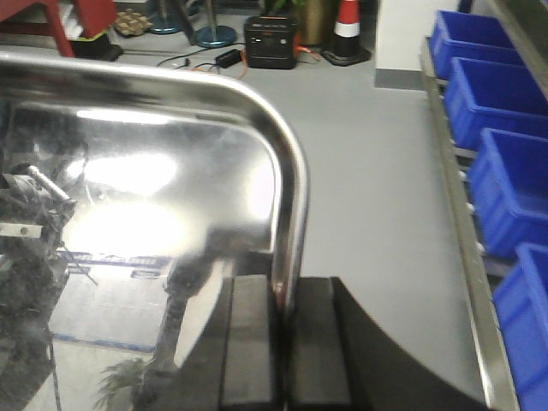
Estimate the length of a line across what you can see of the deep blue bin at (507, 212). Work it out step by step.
Real span ≈ 31.8 cm
Edges: (507, 132), (507, 258)
Apparent span = 258 - 132 = 126 px
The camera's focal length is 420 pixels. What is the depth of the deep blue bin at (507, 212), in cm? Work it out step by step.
Depth = focal length · real span / apparent span = 420 · 31.8 / 126 = 106.0 cm
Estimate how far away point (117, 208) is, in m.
0.176
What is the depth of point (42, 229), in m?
0.184
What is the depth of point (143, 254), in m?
0.164
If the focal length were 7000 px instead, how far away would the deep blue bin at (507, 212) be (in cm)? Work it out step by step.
Depth = focal length · real span / apparent span = 7000 · 31.8 / 126 = 1766.7 cm
